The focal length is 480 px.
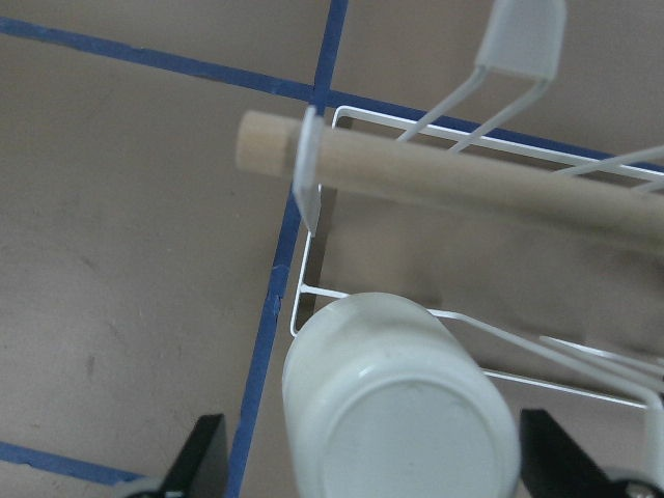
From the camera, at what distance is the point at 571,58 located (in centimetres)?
28.2

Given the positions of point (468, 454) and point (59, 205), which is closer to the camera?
point (468, 454)

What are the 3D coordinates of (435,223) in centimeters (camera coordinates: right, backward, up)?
(5.8, -27.6, 1.5)

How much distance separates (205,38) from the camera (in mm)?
281

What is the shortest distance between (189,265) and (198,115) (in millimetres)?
86

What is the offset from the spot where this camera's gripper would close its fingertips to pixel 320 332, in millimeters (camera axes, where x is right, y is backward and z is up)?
(-17, -7, 29)

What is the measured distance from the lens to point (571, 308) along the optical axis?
274 millimetres

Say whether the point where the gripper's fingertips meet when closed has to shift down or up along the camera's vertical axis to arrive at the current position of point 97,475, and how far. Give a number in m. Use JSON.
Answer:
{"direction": "down", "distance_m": 0.070}

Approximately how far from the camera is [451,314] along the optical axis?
27.2 cm

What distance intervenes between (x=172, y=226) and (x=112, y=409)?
108mm

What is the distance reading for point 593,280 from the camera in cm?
27.5

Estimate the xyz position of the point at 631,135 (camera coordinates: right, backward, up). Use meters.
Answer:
(0.173, -0.280, 0.066)

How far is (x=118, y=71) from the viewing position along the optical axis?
28.0cm

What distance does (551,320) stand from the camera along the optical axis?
273mm

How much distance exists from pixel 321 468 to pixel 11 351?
0.784 feet

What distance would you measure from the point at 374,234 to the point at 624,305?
0.485 ft

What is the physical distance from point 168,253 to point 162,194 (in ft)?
0.112

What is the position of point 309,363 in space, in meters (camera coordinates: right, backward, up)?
(-0.007, -0.144, -0.034)

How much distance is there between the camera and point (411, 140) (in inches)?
10.80

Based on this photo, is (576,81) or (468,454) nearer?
(468,454)

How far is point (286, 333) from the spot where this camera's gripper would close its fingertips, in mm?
120

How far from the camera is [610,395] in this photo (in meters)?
0.271

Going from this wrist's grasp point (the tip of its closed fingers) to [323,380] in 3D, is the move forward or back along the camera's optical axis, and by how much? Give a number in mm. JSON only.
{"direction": "back", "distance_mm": 38}

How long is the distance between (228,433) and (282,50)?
22.1cm

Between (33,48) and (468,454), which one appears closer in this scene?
(468,454)
